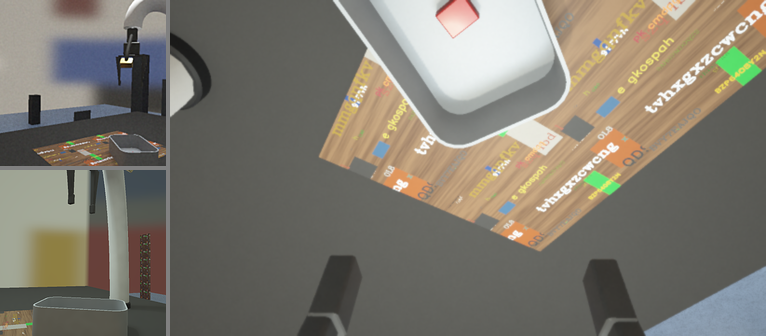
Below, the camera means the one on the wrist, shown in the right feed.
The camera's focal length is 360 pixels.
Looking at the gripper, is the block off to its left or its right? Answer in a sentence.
Pretty sure it's left.
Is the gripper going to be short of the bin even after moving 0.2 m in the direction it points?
Yes
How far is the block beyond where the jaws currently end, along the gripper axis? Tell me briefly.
Still 0.281 m.
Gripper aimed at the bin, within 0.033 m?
No
